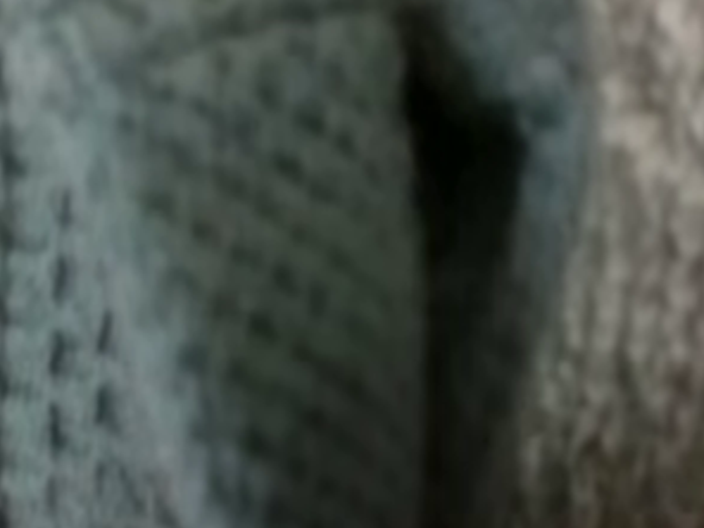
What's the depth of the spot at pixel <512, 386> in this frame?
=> The depth is 4.3 inches.
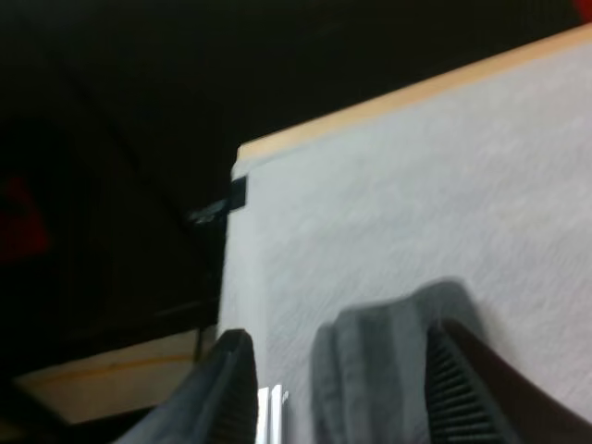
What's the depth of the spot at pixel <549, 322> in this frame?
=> The depth is 16.8 inches.
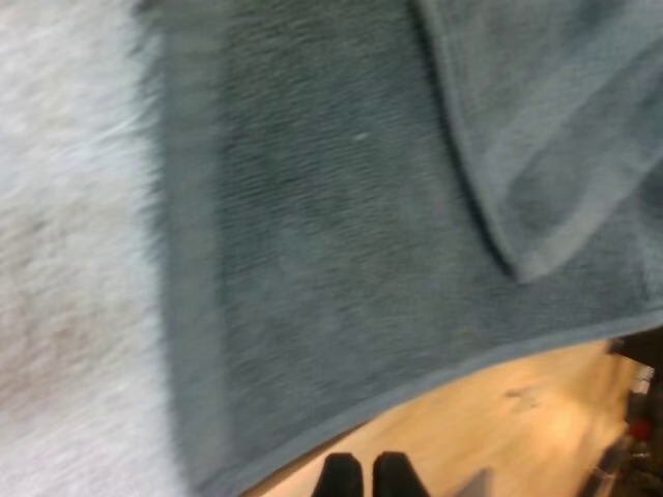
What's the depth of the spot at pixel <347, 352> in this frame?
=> The depth is 8.4 inches.
